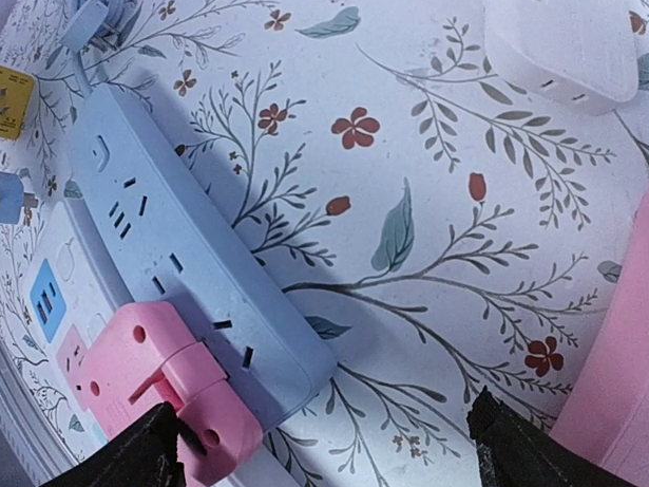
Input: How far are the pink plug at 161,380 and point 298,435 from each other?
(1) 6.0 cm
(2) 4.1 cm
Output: 1
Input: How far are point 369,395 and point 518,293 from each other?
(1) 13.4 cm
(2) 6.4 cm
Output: 2
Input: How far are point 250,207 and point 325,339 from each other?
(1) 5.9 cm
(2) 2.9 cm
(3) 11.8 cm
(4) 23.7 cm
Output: 1
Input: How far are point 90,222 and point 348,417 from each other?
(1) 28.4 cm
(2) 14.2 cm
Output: 2
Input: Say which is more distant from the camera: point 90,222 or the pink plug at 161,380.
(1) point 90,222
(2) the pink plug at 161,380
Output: 1
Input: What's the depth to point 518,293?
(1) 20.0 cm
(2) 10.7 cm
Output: 2
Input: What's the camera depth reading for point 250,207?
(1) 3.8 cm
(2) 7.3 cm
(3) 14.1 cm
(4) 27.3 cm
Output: 3
